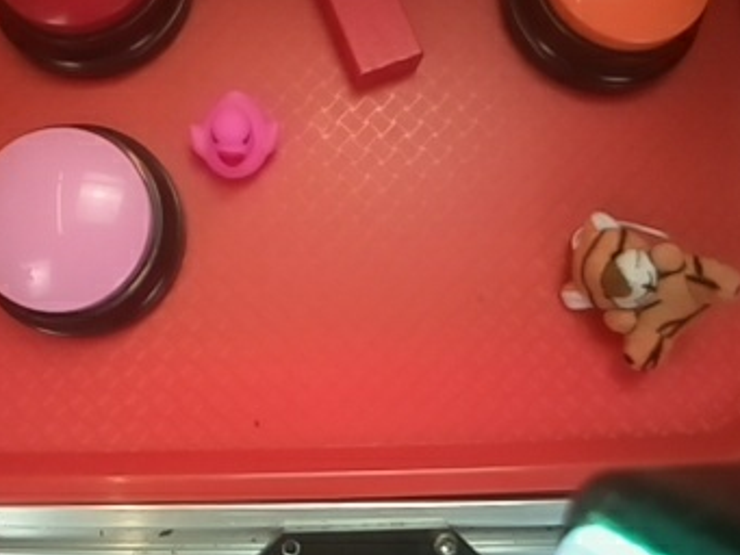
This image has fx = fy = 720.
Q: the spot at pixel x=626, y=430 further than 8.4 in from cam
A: yep
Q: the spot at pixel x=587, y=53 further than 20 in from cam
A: nope
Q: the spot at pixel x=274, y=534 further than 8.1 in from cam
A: yep
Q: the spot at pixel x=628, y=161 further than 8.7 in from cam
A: yep
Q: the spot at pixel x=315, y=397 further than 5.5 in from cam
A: yep
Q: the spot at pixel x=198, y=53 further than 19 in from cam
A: nope
